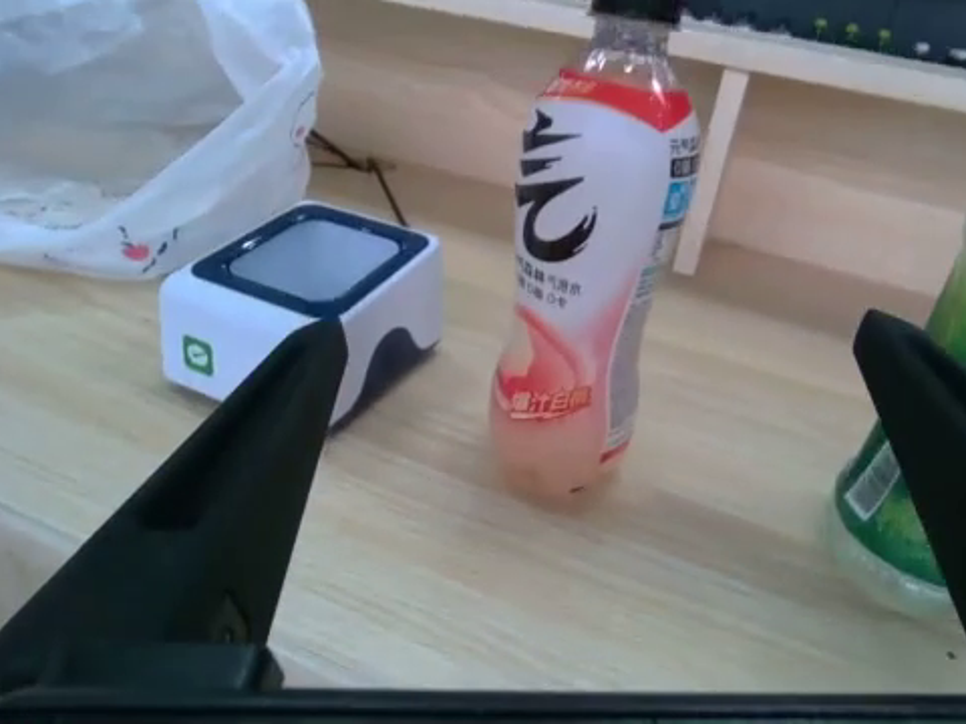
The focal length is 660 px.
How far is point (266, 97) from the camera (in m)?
0.426
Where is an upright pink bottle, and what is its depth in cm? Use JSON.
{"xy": [590, 302], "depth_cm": 24.5}
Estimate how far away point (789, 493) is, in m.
0.334
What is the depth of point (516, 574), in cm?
26.8
